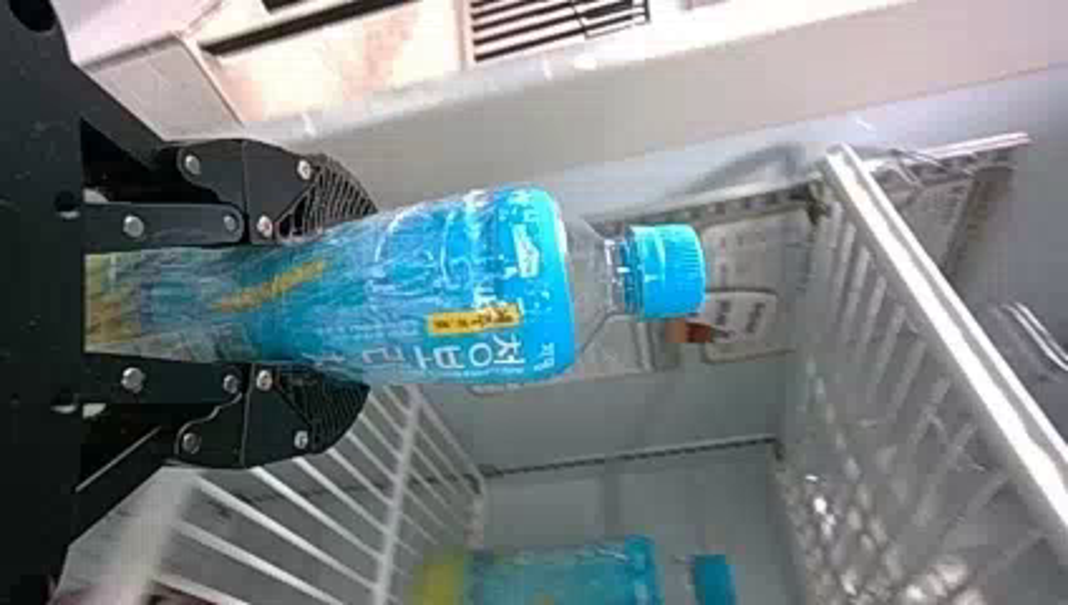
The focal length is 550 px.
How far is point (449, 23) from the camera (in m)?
3.15
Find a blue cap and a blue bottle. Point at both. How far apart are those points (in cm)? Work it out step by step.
Blue cap: pixel (666, 263), depth ≈ 11.9 cm
Blue bottle: pixel (464, 288), depth ≈ 11.1 cm
Offset in the image plane ≈ 4.3 cm
Depth offset = 11.9 − 11.1 = 0.8 cm
Total distance = √(offset in the image plane² + depth offset²) = √(4.3² + 0.8²) = 4.4 cm
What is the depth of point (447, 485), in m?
0.45
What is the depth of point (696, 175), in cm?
28.6
